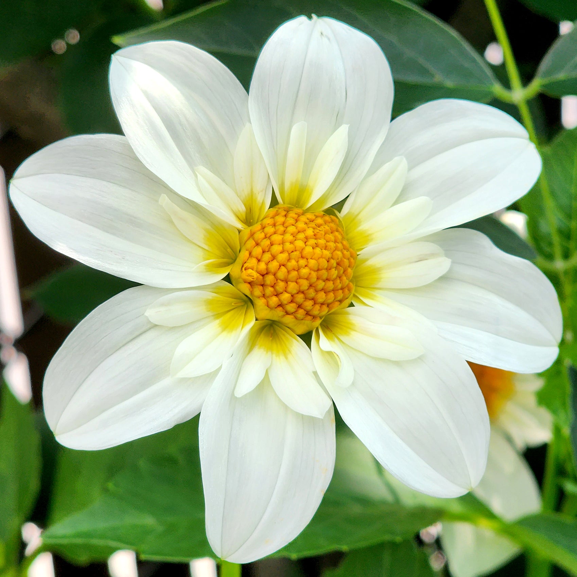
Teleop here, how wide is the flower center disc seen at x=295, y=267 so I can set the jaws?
About 1.9 cm
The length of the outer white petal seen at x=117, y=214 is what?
About 3.5 cm
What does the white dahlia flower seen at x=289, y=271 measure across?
About 8.8 cm
